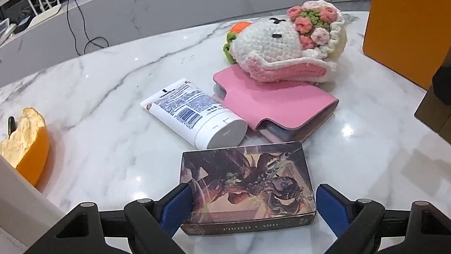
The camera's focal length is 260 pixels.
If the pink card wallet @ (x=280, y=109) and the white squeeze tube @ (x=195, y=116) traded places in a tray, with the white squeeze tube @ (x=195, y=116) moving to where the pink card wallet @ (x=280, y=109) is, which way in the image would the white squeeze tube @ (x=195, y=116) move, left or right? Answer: right
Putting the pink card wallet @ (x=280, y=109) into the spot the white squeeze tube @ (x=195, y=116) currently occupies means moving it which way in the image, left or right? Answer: left
